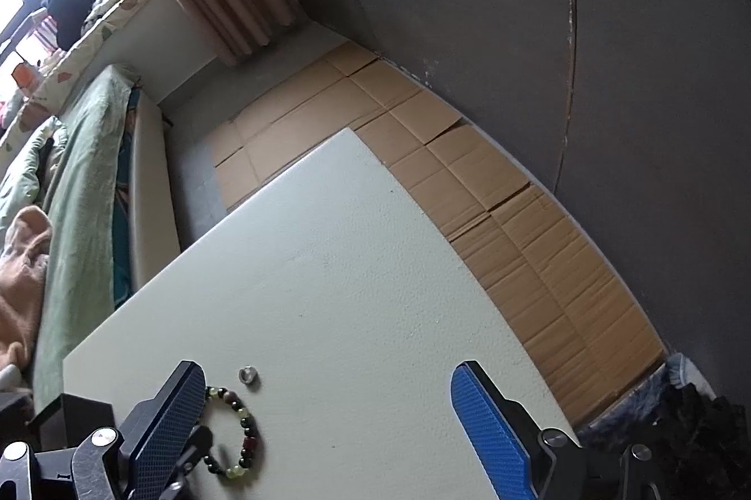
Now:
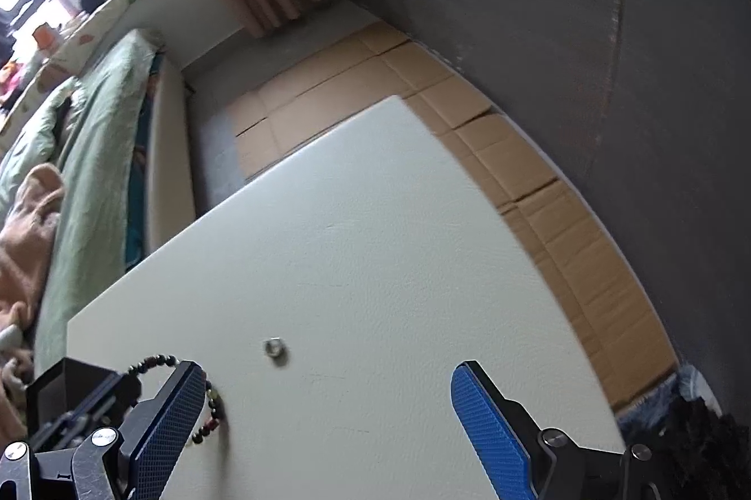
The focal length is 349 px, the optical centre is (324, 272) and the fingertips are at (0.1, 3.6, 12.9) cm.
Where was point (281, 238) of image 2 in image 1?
[251, 273]
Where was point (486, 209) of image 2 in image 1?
[434, 235]
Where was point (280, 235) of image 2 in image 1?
[250, 270]
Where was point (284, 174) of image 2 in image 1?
[254, 208]
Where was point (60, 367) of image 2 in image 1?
[59, 403]
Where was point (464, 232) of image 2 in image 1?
[414, 259]
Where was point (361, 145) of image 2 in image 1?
[322, 177]
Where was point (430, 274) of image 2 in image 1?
[386, 300]
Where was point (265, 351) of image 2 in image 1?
[241, 379]
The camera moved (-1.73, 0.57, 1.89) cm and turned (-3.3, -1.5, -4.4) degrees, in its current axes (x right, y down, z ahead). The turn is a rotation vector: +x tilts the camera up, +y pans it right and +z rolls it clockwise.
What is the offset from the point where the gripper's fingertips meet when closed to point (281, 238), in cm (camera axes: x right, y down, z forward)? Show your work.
In image 1: (251, 273)
Lens distortion: small
Corrected for the turn = (251, 273) rotated by (3.3, 1.5, 4.4) degrees = (261, 248)
Shift in x = 261 - 281 = -20 px
Pixels from centre = 261 - 324 = -63 px
Depth = (focal length · move right - pixels from centre · move ahead) / shift = (349 · (-1.73) - (-63) · 1.89) / (-20) = (-603.77 - (-119.07)) / (-20) = -484.7 / (-20) = 24.2 cm
Right of the camera = (x - centre x) · depth / focal length = (281 - 324) · 24.2 / 349 = -3.0 cm
Down from the camera = (y - centre y) · depth / focal length = (238 - 272) · 24.2 / 349 = -2.4 cm
From the fingertips = (right, down, depth) - fingertips = (-3.0, -2.4, 24.2) - (0.1, 3.6, 12.9) = (-3.1, -6.0, 11.3) cm
Is that point where the fingertips would close? no
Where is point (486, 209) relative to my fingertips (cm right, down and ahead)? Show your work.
In image 1: (434, 235)
Lens distortion: too large to triangulate
Depth ≈ 18.3 cm
Right of the camera ≈ 9.3 cm
Down from the camera ≈ -3.6 cm
From the fingertips = (right, down, depth) - fingertips = (9.3, -3.6, 18.3) - (0.1, 3.6, 12.9) = (9.2, -7.2, 5.4) cm
Is that point where the fingertips would close? no
